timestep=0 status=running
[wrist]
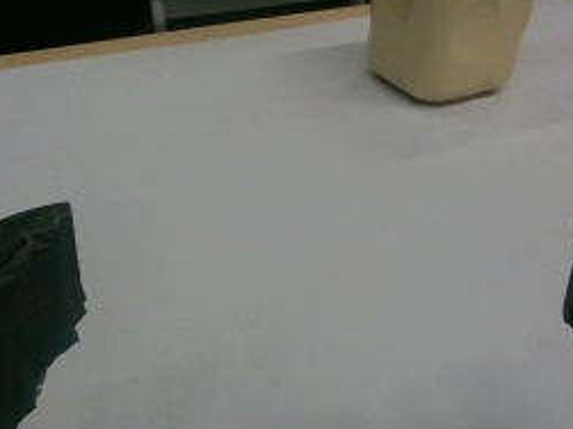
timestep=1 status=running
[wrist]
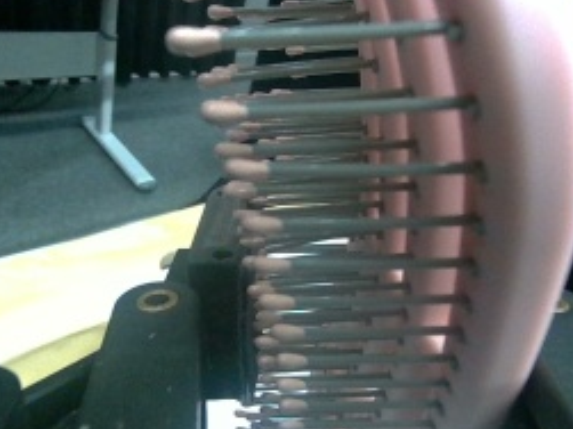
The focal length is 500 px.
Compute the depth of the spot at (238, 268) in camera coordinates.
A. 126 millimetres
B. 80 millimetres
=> B.
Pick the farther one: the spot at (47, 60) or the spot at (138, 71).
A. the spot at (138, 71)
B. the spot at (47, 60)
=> A.
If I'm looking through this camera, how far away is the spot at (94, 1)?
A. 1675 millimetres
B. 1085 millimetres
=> A.
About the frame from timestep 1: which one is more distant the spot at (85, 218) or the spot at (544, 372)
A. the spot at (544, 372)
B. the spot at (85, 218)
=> B.
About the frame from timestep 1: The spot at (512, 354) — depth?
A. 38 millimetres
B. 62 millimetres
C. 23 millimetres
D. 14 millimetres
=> B.
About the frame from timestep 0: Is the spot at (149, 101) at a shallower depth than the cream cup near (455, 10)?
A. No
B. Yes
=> A.
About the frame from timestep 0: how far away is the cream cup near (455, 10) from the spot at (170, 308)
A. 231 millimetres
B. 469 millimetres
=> A.
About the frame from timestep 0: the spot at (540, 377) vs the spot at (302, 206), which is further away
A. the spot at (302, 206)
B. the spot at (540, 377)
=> A.
